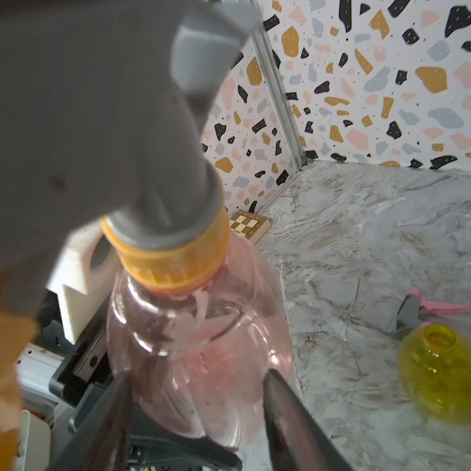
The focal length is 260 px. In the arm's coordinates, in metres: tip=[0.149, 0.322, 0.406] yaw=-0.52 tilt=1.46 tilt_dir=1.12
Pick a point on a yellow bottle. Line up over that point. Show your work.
Yellow bottle: at (445, 371)
Where the gripper would land: (254, 438)
Gap right in the picture ≈ 0.137 m
Gap up in the picture ≈ 0.109 m
Picture right, in the arm's axes = (cos(yaw), sin(yaw)) = (cos(-0.52), sin(-0.52)) = (0.868, -0.497)
Picture up, in the arm's axes = (-sin(yaw), cos(yaw)) = (0.497, 0.868)
Move = gap right · picture right + gap up · picture up = 0.137 · (0.868, -0.497) + 0.109 · (0.497, 0.868) = (0.173, 0.027) m
New position = tip + move = (0.149, 0.322) + (0.173, 0.027) = (0.322, 0.349) m
Distance to move = √(0.173² + 0.027²) = 0.175 m
Lined up before moving (within 0.02 m)? 0.175 ≥ 0.02, so no
